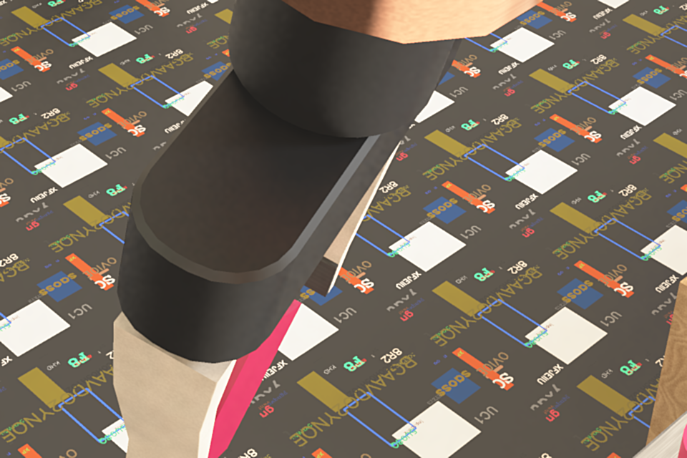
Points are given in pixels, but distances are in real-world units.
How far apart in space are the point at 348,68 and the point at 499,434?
162.4cm

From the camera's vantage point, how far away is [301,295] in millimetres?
2112

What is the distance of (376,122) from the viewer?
342mm

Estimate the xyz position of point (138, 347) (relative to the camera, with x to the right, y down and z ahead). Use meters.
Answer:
(-0.051, 0.029, 0.358)

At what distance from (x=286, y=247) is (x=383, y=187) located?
199.0 cm

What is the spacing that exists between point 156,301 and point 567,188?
6.635ft

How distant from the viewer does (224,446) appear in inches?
20.39

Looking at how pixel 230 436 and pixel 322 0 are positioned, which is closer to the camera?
pixel 322 0

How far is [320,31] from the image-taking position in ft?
1.041

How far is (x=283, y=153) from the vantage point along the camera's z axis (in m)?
0.341

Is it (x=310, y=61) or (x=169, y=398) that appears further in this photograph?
(x=169, y=398)

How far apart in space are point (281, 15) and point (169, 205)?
0.049 meters

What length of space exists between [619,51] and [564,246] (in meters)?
0.571

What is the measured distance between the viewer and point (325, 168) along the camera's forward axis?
1.118 ft

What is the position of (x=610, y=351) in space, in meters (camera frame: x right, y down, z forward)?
(0.374, 0.171, 2.028)

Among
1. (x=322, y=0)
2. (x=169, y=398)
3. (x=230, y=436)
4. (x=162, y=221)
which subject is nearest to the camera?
(x=322, y=0)

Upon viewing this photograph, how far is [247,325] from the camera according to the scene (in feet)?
1.100

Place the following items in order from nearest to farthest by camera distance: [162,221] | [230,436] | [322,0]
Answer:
1. [322,0]
2. [162,221]
3. [230,436]

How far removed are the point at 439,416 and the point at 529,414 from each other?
0.393 ft

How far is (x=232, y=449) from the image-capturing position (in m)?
1.882

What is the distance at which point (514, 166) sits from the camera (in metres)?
2.357

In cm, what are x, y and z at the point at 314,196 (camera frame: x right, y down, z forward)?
(-0.7, -0.8, 33.5)
